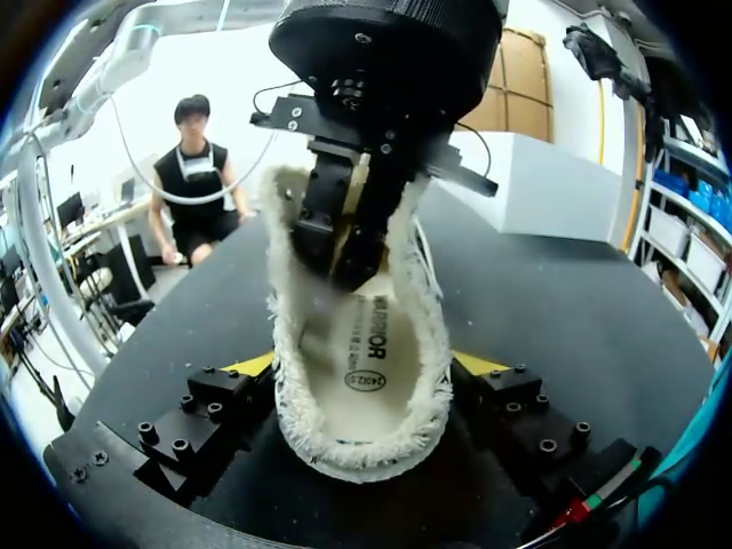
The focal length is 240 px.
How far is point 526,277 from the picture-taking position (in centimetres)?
20.3

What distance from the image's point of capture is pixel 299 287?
0.11m

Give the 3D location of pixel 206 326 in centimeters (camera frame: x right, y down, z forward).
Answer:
(-12.1, 4.2, 15.1)

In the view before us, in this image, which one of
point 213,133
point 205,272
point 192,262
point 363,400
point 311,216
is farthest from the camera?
point 213,133

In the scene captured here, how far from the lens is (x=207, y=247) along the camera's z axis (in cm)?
100.6

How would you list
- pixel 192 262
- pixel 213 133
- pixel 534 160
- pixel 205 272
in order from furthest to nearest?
pixel 213 133
pixel 192 262
pixel 534 160
pixel 205 272

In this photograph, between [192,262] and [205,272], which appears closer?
[205,272]

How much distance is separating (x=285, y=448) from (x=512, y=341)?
148 millimetres

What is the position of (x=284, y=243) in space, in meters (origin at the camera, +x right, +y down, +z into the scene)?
(-0.037, -0.013, 0.104)

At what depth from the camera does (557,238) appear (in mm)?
295

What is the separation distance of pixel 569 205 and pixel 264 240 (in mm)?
454

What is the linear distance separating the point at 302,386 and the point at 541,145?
370 millimetres

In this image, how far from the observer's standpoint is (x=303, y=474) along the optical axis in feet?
0.24

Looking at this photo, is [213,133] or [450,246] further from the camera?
[213,133]

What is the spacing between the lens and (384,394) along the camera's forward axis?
9.3 cm

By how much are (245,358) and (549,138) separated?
5.906 ft

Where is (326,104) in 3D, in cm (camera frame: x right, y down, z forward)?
(-1.8, -7.5, 8.9)

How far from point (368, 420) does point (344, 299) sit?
6.8 cm

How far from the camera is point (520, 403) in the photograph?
6.1 centimetres

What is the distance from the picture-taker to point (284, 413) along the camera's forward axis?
2.79 inches

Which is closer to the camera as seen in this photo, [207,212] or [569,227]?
[569,227]

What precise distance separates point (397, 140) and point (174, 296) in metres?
0.23

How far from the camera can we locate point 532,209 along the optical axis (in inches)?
11.16
